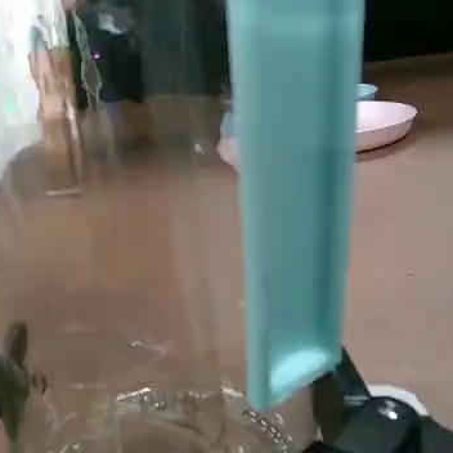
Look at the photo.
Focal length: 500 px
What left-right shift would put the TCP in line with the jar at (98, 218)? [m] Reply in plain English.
Taken left-right from the claw, the jar at (98, 218) is located 0.011 metres left.
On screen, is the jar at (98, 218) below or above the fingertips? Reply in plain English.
In the image, the jar at (98, 218) is above the fingertips.
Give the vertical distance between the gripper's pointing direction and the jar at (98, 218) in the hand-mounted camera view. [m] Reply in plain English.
The up/down offset of the jar at (98, 218) from the tool axis, in the gripper's own frame, is 0.046 metres up.
